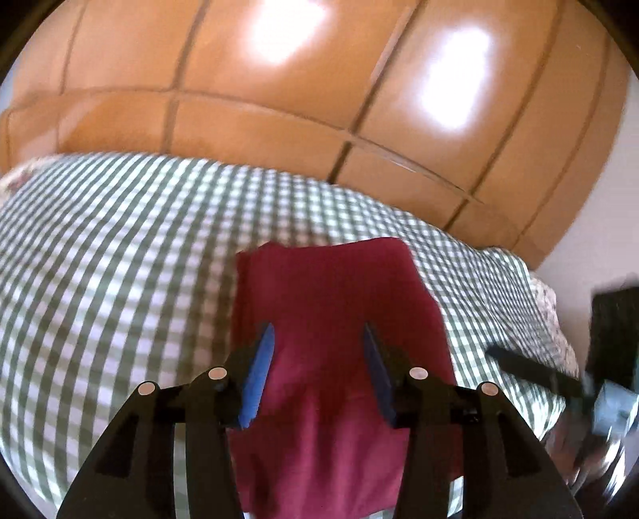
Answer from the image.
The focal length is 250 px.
point <468, 93> z-depth = 0.390 m
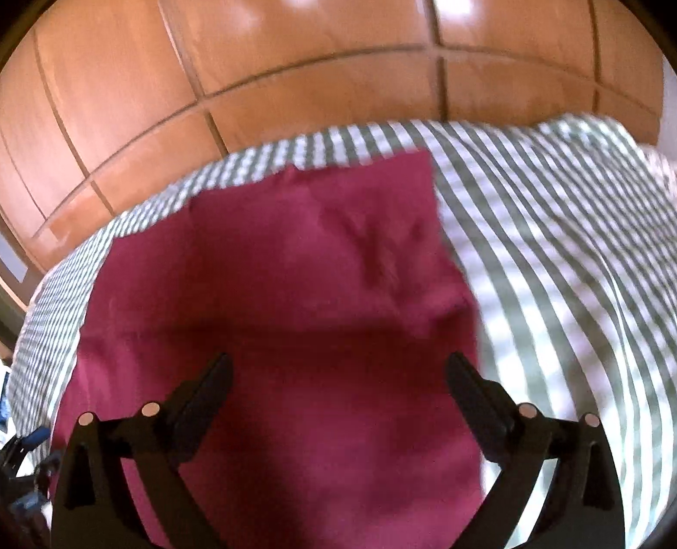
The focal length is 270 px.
point <154, 199> z-depth = 0.415 m
